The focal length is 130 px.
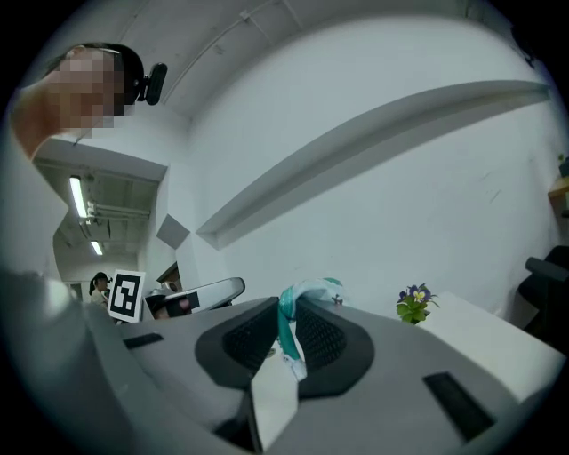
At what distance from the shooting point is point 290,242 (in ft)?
2.192

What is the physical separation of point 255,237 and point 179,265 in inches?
30.81

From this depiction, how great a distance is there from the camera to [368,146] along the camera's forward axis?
0.505m

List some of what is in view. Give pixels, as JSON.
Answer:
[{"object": "pouch", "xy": [284, 328]}]

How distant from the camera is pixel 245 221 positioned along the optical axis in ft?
2.686

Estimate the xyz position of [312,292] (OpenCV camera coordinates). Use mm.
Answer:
(20, 49, 99)

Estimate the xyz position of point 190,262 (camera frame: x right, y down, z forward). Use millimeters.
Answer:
(-676, 228, 813)

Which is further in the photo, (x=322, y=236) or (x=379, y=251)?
(x=322, y=236)

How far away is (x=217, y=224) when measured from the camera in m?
0.868

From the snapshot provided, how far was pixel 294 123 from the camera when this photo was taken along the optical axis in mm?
508

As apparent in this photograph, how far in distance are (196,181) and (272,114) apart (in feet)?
2.391

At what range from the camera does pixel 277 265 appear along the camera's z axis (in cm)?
69.5

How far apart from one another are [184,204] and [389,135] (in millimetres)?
1325

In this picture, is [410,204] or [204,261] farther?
[204,261]

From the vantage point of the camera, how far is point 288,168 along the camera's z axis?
58.9 centimetres

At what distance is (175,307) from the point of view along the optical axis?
12.0cm

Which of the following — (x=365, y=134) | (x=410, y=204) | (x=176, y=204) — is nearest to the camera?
(x=410, y=204)

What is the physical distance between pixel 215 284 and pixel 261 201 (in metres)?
0.660
